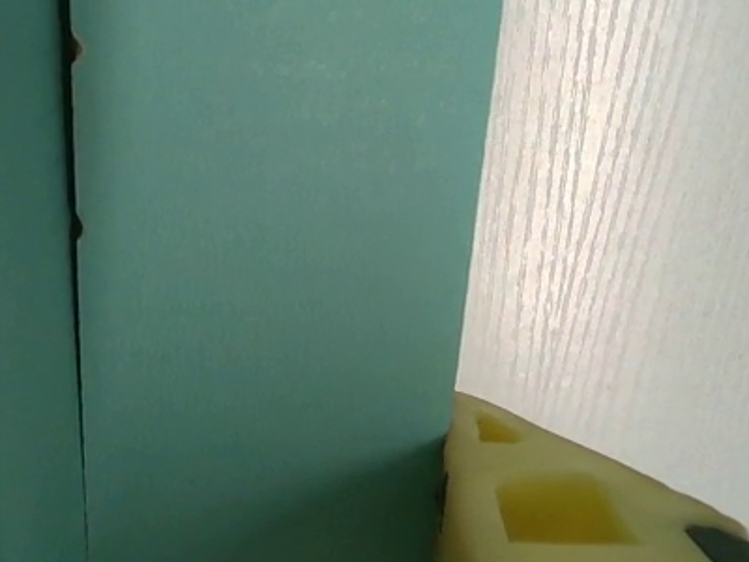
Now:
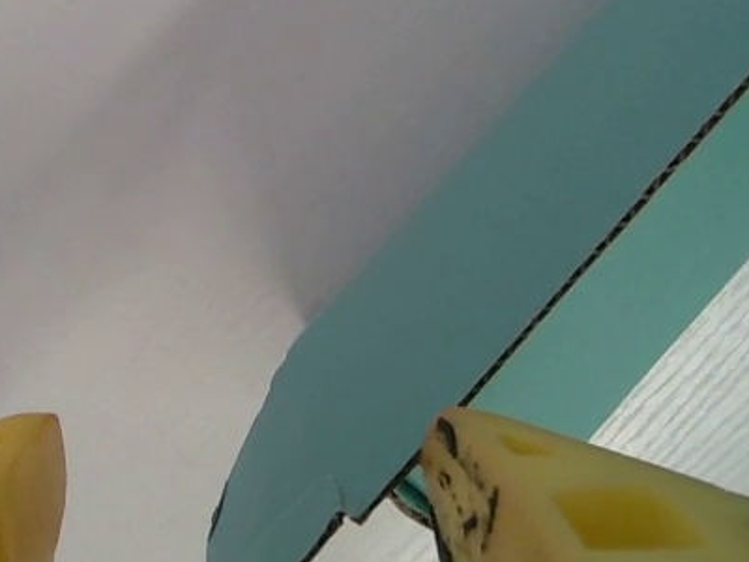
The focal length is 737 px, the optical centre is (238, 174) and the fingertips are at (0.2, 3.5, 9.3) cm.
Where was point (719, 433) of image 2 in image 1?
[602, 175]
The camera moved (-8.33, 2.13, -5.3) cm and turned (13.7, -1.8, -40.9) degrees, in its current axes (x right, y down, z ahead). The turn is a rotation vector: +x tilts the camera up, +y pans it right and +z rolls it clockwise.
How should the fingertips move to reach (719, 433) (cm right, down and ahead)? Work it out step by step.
In image 1: (602, 175)
Lens distortion: small
With the camera's turn undone = (602, 175) rotated by (-13.7, 1.8, 40.9) degrees = (495, 613)
Parallax in x = 495 - 719 = -224 px
Pixels from centre = 495 - 238 = 257 px
Depth = (focal length * move right - pixels from centre * move ahead) / parallax = (737 * (-8.33) - 257 * (-5.3)) / (-224) = (-6139.21 - (-1362.1)) / (-224) = -4777.11 / (-224) = 21.3 cm
Right of the camera ≈ 14.1 cm
Down from the camera ≈ 7.6 cm
Offset = (right, down, depth) - fingertips = (14.1, 7.6, 21.3) - (0.2, 3.5, 9.3) = (13.9, 4.1, 12.0) cm
Between the fingers? no
